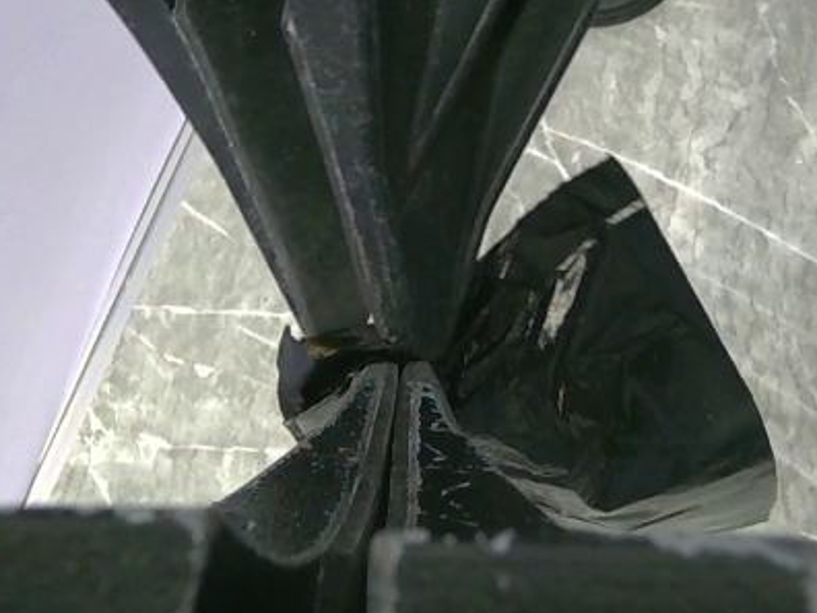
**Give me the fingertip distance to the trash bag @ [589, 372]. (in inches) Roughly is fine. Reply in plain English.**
Roughly 2 inches.

